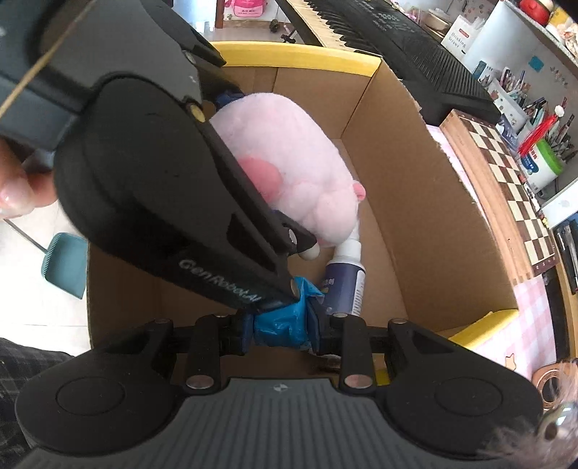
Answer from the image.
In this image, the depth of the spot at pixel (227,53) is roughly 17 cm.
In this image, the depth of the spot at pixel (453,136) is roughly 35 cm.
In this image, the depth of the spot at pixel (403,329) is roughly 8 cm.
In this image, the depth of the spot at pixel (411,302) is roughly 22 cm.
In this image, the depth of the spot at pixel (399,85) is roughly 19 cm.
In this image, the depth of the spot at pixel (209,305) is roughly 20 cm.
